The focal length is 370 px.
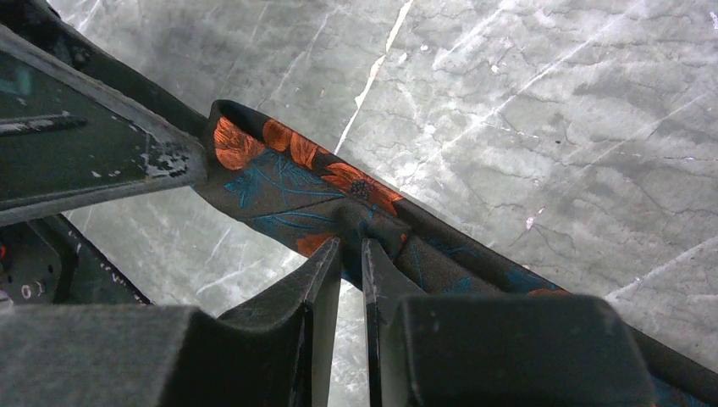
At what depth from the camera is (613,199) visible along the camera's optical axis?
0.12m

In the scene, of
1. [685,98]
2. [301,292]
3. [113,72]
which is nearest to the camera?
[301,292]

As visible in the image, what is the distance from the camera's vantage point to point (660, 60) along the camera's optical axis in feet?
0.38

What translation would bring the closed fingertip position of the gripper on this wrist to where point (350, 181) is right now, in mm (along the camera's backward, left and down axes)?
(-8, 1, -28)

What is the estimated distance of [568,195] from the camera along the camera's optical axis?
0.429ft

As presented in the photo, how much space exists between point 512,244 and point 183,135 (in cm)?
12.2

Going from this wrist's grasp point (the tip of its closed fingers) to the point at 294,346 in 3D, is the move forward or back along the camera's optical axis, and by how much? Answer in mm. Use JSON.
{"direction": "back", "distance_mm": 89}

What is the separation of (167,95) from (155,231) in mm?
95

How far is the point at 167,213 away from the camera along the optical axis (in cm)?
21.4

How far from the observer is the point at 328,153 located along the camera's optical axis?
163 millimetres

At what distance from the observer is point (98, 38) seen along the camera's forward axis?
0.22m

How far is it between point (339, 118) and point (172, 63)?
109 mm

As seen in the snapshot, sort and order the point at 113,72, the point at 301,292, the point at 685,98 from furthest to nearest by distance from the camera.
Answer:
the point at 113,72 → the point at 685,98 → the point at 301,292

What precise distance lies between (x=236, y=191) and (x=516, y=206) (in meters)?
0.11

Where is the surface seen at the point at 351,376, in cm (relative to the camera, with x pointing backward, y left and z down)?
(-17.4, 0.7, 8.3)

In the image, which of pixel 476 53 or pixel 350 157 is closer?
pixel 476 53

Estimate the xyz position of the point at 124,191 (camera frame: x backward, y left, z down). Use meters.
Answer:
(-0.112, 0.074, -0.003)

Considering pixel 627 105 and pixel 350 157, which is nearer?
pixel 627 105

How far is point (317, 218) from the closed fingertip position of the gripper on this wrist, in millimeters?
19

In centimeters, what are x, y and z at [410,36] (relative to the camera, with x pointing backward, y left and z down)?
(-14.7, -1.8, -6.7)

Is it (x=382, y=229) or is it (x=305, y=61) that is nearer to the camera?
(x=382, y=229)

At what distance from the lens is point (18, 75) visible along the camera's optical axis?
9.6 centimetres

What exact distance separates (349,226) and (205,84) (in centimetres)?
11.4

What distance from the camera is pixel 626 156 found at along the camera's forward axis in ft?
0.40

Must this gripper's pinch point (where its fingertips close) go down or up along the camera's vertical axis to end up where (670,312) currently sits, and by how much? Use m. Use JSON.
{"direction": "down", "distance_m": 0.018}

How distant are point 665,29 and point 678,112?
0.087ft

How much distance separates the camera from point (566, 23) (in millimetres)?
126
